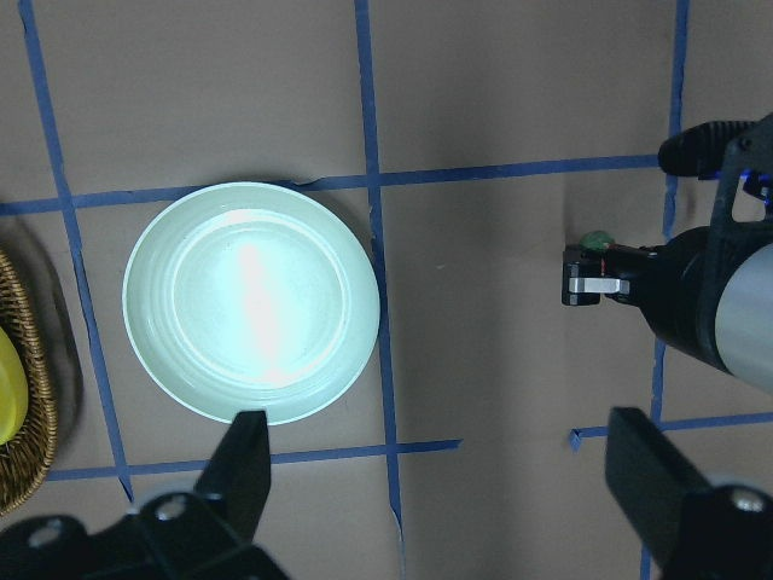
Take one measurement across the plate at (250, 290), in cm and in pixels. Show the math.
Real size ≈ 19.7 cm
Edges: (123, 303), (378, 303)
Size in the image = 378 - 123 = 255 px
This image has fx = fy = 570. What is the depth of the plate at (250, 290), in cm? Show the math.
Distance = focal length · real size / size in the image = 570 · 19.7 / 255 = 44.0 cm
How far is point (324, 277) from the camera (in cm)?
45.2
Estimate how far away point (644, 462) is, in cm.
12.3
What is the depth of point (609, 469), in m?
0.144
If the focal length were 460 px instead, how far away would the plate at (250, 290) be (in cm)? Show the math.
Distance = focal length · real size / size in the image = 460 · 19.7 / 255 = 35.5 cm
